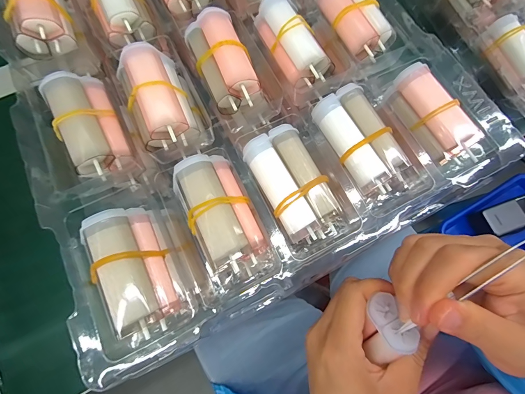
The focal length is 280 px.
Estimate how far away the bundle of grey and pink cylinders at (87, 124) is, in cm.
18.2
